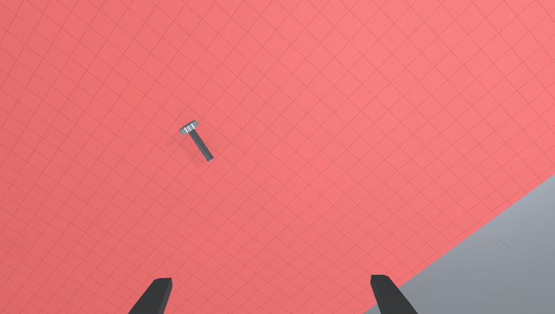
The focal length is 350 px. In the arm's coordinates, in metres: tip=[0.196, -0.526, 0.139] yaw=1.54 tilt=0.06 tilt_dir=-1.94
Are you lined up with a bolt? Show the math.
Bolt: at (196, 139)
Where the gripper would land: (281, 150)
Error right in the picture ~ -0.052 m
Error up in the picture ~ 0.009 m
Picture right, in the arm's axes = (cos(yaw), sin(yaw)) = (cos(1.54), sin(1.54)) = (0.031, 1.000)
Picture up, in the arm's axes = (-sin(yaw), cos(yaw)) = (-1.000, 0.031)
Move = error right * picture right + error up * picture up = -0.052 * (0.031, 1.000) + 0.009 * (-1.000, 0.031) = (-0.011, -0.052) m
Goal = tip + move = (0.196, -0.526) + (-0.011, -0.052) = (0.185, -0.578) m
Length of the move = sqrt((-0.011)**2 + (-0.052)**2) = 0.053 m
Lined up (within 0.02 m)? 0.053 >= 0.02, so no
